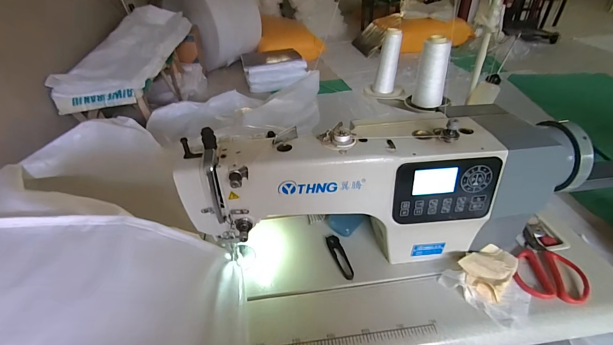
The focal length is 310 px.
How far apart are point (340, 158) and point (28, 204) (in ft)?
1.690

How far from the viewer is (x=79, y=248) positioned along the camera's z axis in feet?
1.491

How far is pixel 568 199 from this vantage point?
5.253ft

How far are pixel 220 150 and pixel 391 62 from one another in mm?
615

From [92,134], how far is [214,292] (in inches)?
46.17

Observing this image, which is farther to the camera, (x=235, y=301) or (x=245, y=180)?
(x=235, y=301)

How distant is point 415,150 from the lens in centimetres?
43.4

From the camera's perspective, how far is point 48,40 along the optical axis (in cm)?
189.7

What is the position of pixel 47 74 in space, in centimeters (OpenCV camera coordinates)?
(-154.3, -58.3, 186.4)

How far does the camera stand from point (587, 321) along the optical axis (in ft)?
1.557

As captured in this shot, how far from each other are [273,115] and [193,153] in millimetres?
1466

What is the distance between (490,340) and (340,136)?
0.371 meters

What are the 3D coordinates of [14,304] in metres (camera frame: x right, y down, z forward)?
(-0.387, 0.175, 0.414)

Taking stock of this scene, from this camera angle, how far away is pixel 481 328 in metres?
0.465

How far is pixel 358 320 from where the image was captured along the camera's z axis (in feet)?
1.588

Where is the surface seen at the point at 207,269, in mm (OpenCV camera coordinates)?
(-164, 159, 515)

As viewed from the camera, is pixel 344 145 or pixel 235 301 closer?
pixel 344 145

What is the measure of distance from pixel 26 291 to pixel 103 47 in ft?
7.791

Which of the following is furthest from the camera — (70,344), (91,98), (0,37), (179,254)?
(91,98)

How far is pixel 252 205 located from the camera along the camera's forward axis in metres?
0.454

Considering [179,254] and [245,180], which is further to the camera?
[179,254]

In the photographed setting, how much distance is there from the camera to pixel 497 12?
2.114ft

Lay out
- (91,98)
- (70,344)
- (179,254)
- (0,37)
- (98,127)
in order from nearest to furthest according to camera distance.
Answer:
(70,344) → (179,254) → (98,127) → (0,37) → (91,98)
